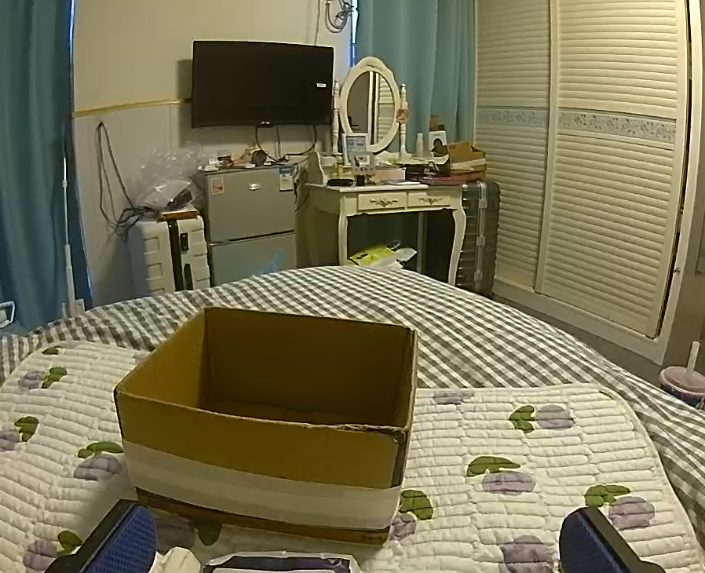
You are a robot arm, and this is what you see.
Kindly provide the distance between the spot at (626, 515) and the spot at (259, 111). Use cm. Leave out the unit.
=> 221.9
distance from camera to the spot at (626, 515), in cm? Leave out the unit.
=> 32.1
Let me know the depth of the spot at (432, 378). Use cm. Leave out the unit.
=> 55.4
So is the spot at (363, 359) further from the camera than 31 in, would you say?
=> no
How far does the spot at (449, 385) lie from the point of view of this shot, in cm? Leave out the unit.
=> 54.2
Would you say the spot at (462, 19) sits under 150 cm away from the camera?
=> no
